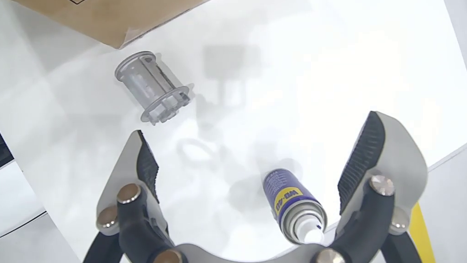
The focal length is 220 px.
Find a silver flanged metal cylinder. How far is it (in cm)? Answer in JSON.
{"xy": [139, 72], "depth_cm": 21.7}
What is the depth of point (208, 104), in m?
0.27
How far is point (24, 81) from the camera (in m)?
0.24
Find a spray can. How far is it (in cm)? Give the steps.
Pixel: (300, 215)
Endpoints: (274, 218), (314, 197)
Span in pixels = sqrt((314 - 274)^2 + (218 - 197)^2) = 45 px
Real span: about 4.3 cm
Distance = focal length * real span / span in pixels = 220 * 4.3 / 45 = 21.0 cm
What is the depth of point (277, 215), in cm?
21.4
